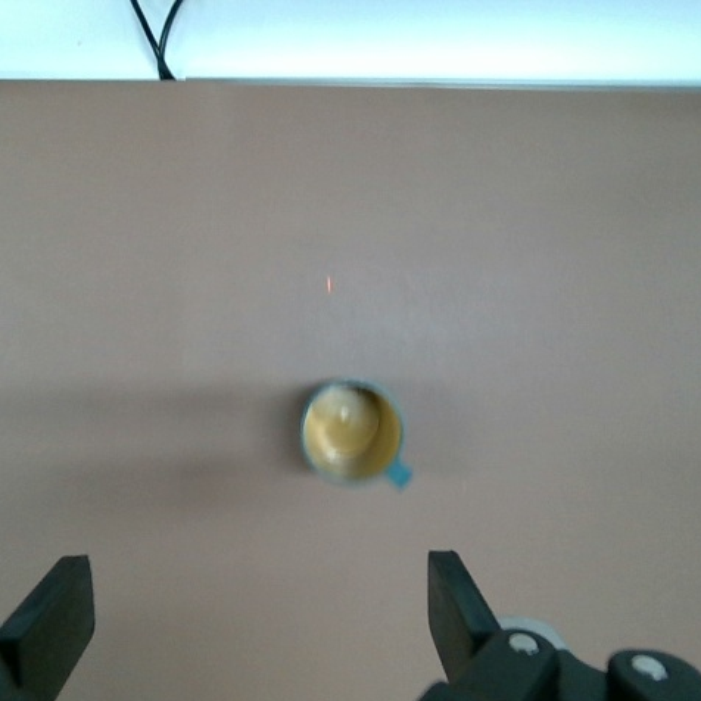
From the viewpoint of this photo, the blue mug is 534 millimetres away.
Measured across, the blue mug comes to 94 millimetres.
